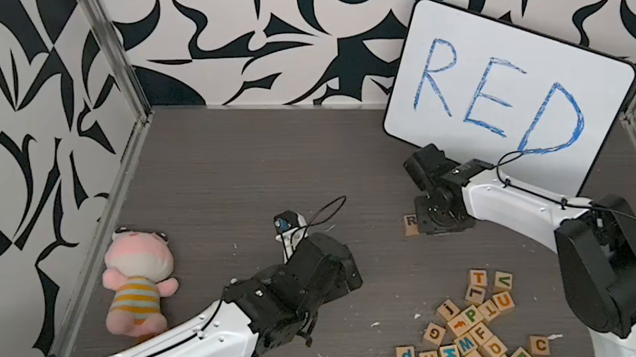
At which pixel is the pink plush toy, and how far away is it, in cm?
(140, 264), 89.3 cm
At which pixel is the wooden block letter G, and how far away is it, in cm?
(433, 335), 85.9 cm
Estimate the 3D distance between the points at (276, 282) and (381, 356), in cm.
31.2
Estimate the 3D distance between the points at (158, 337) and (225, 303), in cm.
8.2
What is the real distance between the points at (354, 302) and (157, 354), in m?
0.479
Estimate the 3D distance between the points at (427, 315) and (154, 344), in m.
0.525
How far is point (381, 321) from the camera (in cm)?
90.7
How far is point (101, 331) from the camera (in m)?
0.826
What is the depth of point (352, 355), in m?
0.867
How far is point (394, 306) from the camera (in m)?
0.923
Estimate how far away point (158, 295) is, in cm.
90.1
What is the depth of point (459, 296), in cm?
93.2
